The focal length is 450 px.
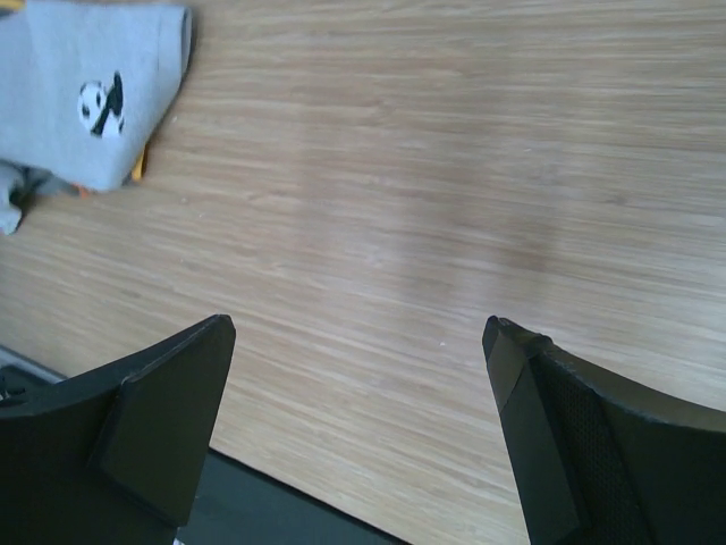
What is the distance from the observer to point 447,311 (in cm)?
26.6

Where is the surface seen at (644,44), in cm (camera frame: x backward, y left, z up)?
(-20.4, -13.0, 10.6)

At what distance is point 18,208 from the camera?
446mm

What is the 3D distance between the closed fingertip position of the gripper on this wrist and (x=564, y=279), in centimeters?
13.9

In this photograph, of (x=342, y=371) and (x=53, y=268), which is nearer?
(x=342, y=371)

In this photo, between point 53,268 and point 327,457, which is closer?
point 327,457

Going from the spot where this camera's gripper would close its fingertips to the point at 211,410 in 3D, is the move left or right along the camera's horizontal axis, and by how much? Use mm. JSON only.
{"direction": "left", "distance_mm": 42}

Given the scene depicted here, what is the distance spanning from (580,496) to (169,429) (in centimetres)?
9.0

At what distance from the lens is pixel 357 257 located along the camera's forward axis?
11.33 inches

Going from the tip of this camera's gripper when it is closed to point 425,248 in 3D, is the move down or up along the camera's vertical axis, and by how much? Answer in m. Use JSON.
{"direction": "up", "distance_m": 0.032}

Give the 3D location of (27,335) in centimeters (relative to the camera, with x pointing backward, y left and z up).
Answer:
(-48.4, 37.1, -7.0)

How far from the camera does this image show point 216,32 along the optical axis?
31.2cm

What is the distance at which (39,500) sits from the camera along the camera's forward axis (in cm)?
6.5

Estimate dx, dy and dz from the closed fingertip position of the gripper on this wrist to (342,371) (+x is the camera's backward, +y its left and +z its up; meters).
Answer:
(-0.157, 0.013, -0.051)

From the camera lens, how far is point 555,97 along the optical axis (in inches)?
8.81

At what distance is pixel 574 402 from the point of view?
0.293 ft

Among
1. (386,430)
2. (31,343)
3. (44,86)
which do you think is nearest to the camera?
(386,430)

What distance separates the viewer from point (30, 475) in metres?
0.061

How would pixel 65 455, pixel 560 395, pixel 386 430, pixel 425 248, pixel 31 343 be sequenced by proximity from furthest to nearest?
pixel 31 343
pixel 386 430
pixel 425 248
pixel 560 395
pixel 65 455

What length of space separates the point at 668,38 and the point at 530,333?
169 millimetres

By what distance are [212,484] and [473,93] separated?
367mm

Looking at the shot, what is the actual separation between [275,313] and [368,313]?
0.076 meters

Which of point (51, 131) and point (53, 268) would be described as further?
point (53, 268)

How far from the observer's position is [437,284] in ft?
0.874

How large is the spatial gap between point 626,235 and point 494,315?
7.9 cm

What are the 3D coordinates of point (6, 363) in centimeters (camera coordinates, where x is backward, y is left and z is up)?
(-49.8, 40.7, -10.4)

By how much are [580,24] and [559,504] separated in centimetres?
21.8
